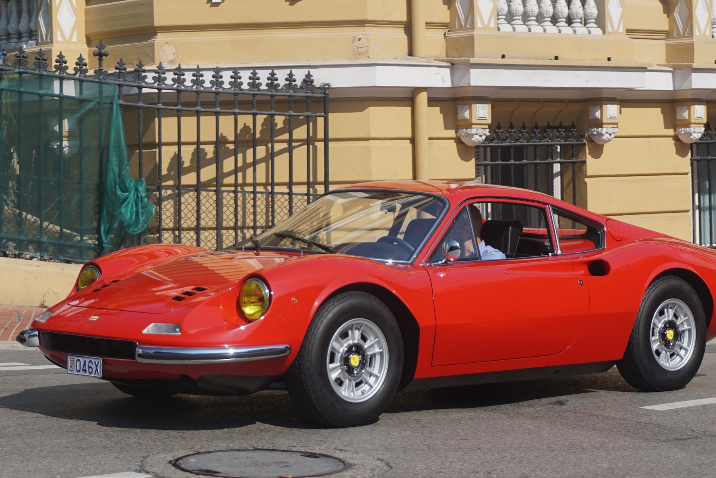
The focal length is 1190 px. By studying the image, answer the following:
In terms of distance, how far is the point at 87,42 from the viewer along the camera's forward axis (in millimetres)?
14824

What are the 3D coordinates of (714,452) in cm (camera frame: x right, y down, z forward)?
(188, 113, 629)

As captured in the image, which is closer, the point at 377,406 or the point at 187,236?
the point at 377,406

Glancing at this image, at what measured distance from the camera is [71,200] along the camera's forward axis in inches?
508

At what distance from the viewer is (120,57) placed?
14.4 metres

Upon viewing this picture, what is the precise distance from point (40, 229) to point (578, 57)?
22.1 feet

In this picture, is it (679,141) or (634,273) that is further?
(679,141)

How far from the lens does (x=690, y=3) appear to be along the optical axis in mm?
15535

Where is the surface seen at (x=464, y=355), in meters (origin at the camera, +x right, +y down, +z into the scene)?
(0.65, 0.71, 7.29)

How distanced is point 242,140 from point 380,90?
1.71m

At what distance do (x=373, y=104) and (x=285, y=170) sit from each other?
1293 millimetres

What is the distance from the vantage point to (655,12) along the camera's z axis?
1570 centimetres

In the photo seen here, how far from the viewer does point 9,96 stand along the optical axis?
1273 cm

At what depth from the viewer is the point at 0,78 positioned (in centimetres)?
1276

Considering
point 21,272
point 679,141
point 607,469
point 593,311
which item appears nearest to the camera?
point 607,469

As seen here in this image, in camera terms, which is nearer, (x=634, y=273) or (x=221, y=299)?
(x=221, y=299)

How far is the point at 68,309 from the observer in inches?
278

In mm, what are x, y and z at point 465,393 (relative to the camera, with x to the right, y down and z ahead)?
(745, 1071, 8311)

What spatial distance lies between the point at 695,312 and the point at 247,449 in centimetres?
376

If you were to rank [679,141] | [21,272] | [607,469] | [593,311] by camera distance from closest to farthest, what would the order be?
[607,469]
[593,311]
[21,272]
[679,141]

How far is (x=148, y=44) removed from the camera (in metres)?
14.1

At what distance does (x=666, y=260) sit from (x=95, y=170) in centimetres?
694

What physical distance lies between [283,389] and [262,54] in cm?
786
